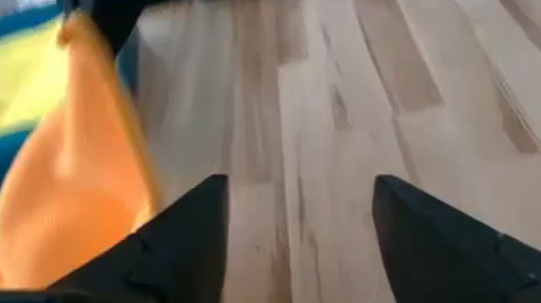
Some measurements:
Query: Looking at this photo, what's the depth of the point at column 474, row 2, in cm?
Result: 44.1 cm
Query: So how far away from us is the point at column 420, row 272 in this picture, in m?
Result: 0.084 m
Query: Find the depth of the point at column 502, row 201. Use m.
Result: 0.294 m
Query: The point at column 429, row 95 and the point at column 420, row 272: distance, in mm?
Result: 314 mm
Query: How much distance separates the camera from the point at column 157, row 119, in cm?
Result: 44.7 cm
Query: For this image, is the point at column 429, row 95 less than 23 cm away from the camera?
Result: no
